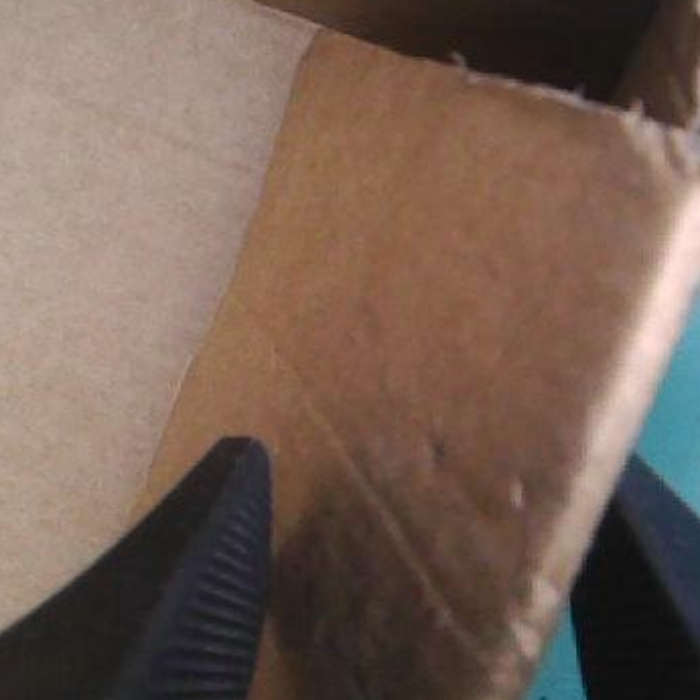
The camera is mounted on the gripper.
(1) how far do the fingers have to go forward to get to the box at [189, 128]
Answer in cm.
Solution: 8.0
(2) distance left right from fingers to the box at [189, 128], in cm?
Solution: 4.3 left
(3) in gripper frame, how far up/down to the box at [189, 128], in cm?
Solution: 2.8 up
